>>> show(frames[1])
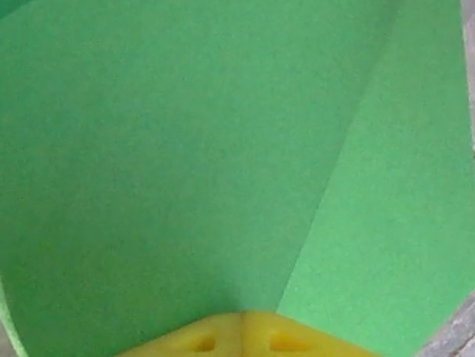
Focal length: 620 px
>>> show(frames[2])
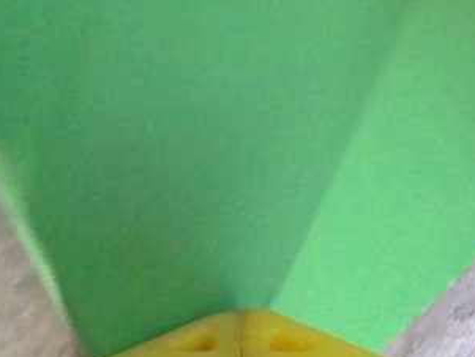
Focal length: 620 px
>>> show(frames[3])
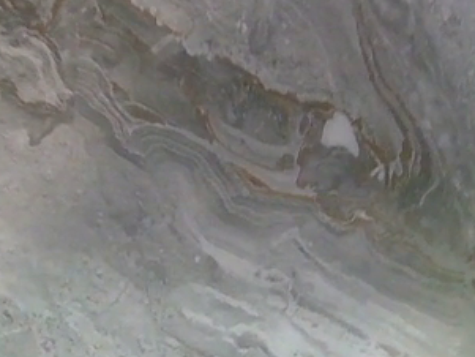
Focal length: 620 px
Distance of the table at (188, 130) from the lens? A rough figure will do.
It's 24 centimetres away.

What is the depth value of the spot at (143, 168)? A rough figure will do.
Its depth is about 23 centimetres.

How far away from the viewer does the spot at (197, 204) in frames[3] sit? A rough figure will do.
The spot at (197, 204) in frames[3] sits about 24 centimetres away.

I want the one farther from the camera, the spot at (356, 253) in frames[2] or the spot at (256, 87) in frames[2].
I think the spot at (356, 253) in frames[2].

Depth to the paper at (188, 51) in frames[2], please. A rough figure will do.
Estimated at 8 centimetres.

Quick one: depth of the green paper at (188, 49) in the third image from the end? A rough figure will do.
Around 8 centimetres.

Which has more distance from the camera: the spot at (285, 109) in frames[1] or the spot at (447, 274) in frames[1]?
That would be the spot at (447, 274) in frames[1].

